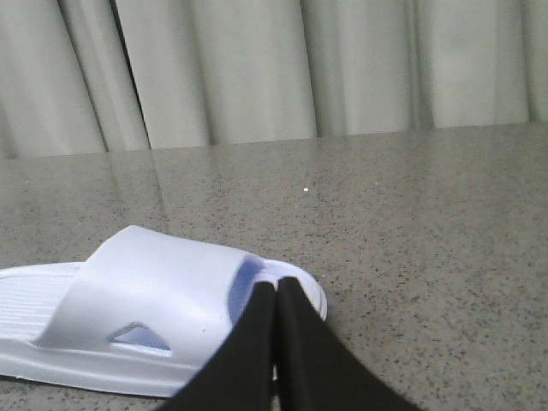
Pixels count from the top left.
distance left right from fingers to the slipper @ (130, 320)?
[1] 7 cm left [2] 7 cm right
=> 1
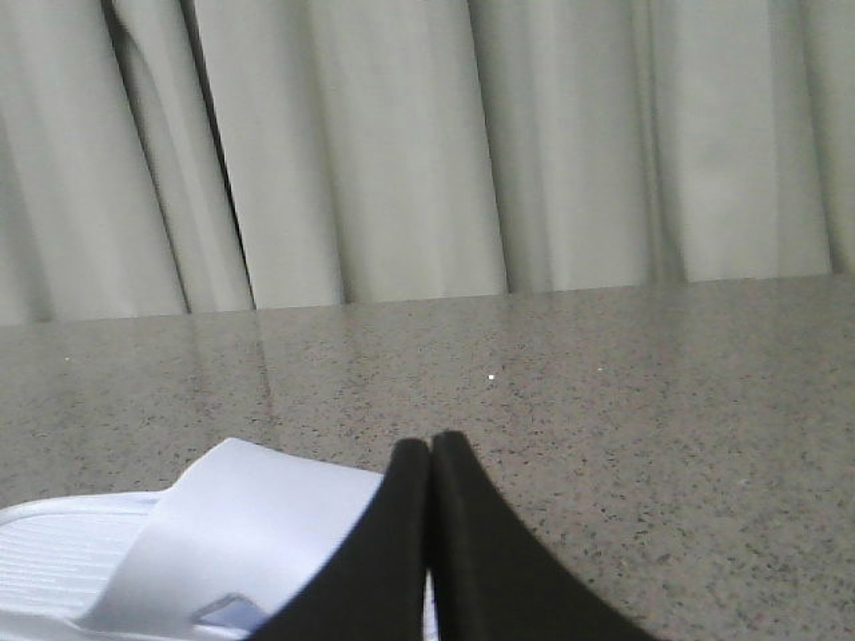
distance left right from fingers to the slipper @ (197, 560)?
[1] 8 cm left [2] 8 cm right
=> 1
